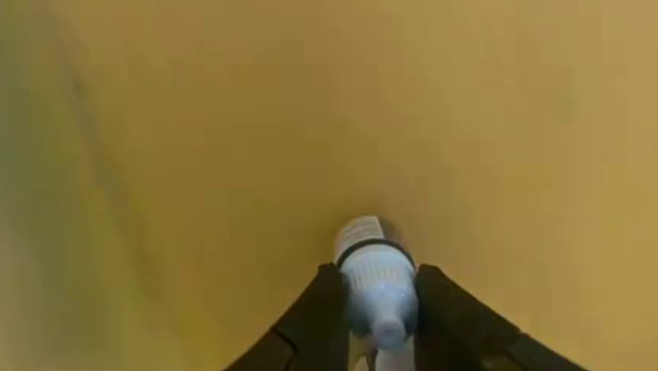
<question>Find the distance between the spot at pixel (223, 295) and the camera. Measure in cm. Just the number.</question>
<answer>13.1</answer>
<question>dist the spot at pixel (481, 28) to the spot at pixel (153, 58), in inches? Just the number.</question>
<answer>3.0</answer>
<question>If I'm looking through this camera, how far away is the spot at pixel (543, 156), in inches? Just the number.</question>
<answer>5.2</answer>
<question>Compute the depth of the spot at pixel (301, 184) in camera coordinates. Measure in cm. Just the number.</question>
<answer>12.7</answer>
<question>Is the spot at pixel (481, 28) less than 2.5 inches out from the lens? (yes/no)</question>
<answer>No</answer>
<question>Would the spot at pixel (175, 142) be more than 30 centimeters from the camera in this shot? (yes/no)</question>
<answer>No</answer>
